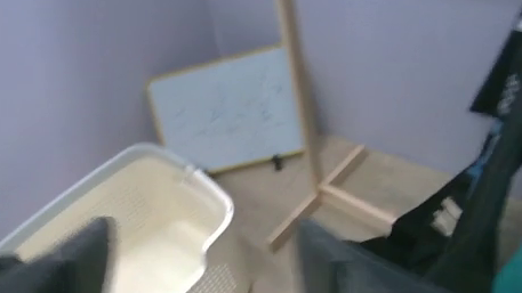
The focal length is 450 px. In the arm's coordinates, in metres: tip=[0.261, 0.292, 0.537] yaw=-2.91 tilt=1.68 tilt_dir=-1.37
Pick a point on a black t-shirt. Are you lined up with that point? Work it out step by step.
Black t-shirt: at (508, 151)
Spot straight below the gripper: below the picture
Gap right in the picture ≈ 0.159 m
Gap up in the picture ≈ 0.108 m
Picture right, in the arm's axes = (cos(yaw), sin(yaw)) = (cos(-2.91), sin(-2.91)) = (-0.973, -0.230)
Picture up, in the arm's axes = (-sin(yaw), cos(yaw)) = (0.230, -0.973)
Move = gap right × picture right + gap up × picture up = 0.159 × (-0.973, -0.230) + 0.108 × (0.230, -0.973) = (-0.130, -0.142) m
Target = tip + move = (0.261, 0.292) + (-0.130, -0.142) = (0.131, 0.150) m
Length of the move = √((-0.130)² + (-0.142)²) = 0.193 m
Lined up (within 0.02 m)? 0.193 ≥ 0.02, so no
